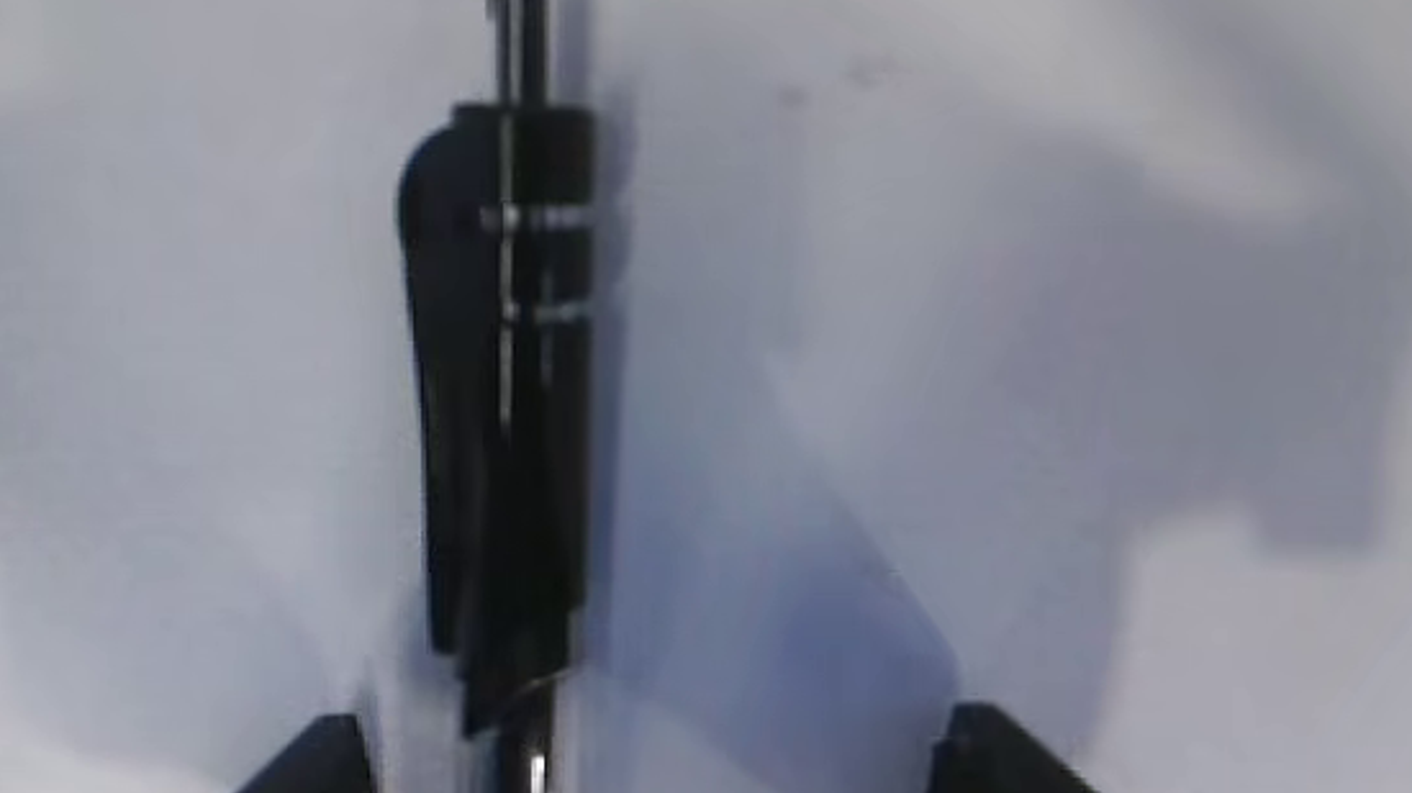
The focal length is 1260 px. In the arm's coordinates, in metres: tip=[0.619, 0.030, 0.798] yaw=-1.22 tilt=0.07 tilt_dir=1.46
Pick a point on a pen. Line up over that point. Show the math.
Pen: at (517, 609)
Where the gripper would land: (643, 739)
Gap right in the picture ≈ -0.011 m
Gap up in the picture ≈ 0.018 m
Picture right, in the arm's axes = (cos(yaw), sin(yaw)) = (cos(-1.22), sin(-1.22)) = (0.344, -0.939)
Picture up, in the arm's axes = (-sin(yaw), cos(yaw)) = (0.939, 0.344)
Move = gap right · picture right + gap up · picture up = -0.011 · (0.344, -0.939) + 0.018 · (0.939, 0.344) = (0.013, 0.017) m
Target = tip + move = (0.619, 0.030) + (0.013, 0.017) = (0.632, 0.047) m
Distance to move = √(0.013² + 0.017²) = 0.021 m
Lined up already (within 0.02 m)? 0.021 ≥ 0.02, so no
